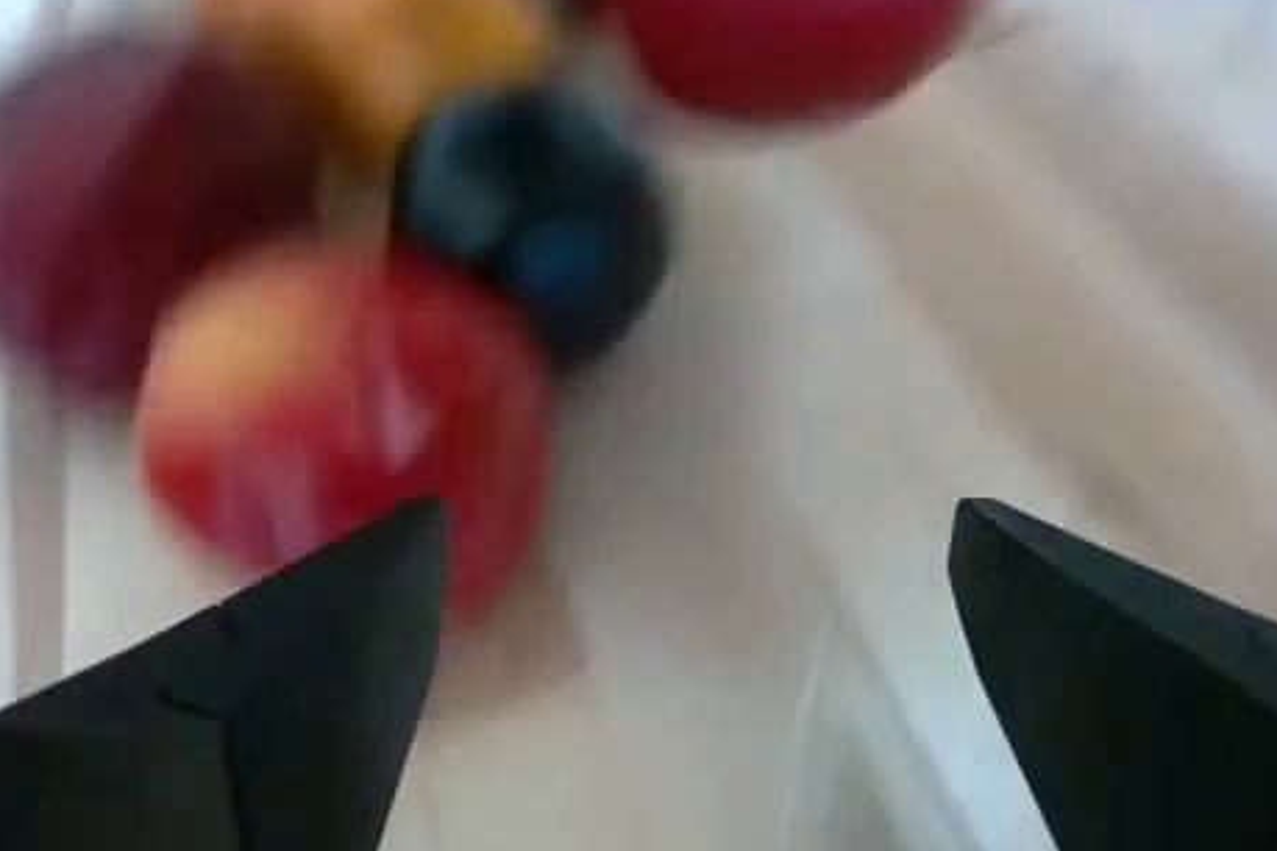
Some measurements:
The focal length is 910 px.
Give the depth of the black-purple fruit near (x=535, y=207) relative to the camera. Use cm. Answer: 15.5
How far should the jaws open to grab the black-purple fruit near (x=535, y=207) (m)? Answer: 0.037
